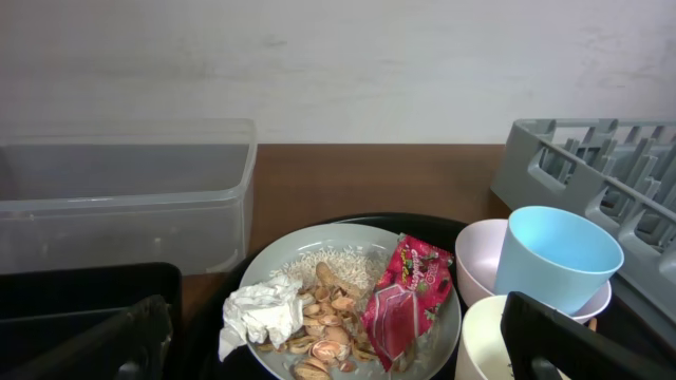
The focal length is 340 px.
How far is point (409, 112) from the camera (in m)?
0.61
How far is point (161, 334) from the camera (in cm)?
9.1
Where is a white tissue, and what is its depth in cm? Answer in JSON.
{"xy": [264, 306], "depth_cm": 25.0}
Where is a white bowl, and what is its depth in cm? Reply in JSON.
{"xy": [482, 235], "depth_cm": 33.2}
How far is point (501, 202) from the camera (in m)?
0.47
